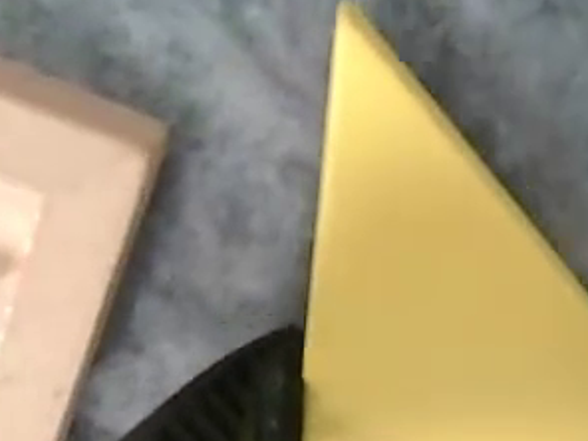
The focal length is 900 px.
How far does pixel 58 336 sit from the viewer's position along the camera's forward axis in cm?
11.6

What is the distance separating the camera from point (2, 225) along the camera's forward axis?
11.7 centimetres

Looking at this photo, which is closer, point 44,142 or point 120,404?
point 44,142

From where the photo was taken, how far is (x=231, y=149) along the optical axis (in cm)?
11.0

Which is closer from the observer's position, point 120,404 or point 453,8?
point 453,8

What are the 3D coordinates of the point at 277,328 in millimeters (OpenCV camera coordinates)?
(-2, 14, 121)

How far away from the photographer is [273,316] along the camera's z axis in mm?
121

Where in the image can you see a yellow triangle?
(440,378)

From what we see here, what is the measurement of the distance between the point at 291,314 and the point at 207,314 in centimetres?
1.1

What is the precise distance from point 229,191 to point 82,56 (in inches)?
0.91

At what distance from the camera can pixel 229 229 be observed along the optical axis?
0.115m

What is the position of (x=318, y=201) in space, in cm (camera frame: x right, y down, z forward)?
(0.3, -0.2, 11.2)

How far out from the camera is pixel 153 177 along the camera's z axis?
0.107 m

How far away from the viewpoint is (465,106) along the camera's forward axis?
0.104 metres

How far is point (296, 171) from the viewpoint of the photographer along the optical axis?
111 mm

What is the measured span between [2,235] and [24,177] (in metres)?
0.014
